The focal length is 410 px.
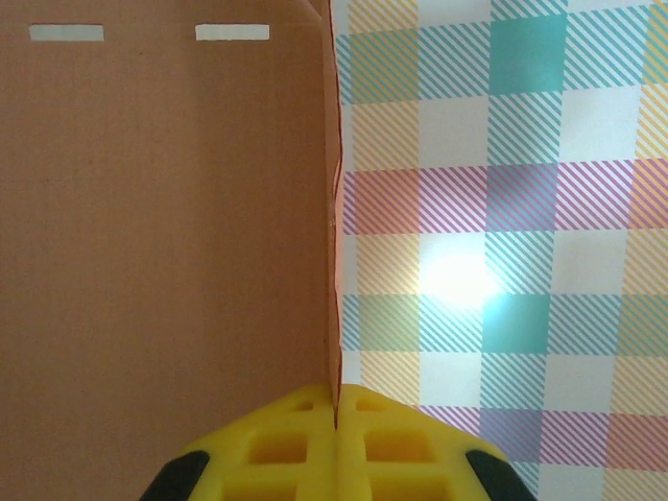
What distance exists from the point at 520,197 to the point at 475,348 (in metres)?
0.22

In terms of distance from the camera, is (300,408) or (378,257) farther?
(378,257)

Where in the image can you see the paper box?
(167,230)

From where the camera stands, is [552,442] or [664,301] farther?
[552,442]

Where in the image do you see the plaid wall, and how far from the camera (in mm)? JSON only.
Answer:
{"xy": [501, 209], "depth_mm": 543}

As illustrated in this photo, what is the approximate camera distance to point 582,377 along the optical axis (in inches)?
22.52

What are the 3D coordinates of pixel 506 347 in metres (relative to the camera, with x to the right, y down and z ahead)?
(0.252, 0.135, 0.580)

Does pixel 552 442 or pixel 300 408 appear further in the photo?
pixel 552 442

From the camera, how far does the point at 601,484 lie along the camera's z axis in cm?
60.1

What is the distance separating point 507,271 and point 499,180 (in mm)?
125

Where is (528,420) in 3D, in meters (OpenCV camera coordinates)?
(0.293, 0.247, 0.597)

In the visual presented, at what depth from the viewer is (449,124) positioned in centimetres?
53.2

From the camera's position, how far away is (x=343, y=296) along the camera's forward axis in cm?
60.1

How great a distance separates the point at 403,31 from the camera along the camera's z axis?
1.695ft

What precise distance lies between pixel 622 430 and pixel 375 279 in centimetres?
41.3

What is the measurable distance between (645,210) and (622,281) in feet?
0.31

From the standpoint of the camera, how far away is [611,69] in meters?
0.49

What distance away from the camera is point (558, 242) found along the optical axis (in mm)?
540

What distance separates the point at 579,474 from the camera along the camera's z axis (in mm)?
603
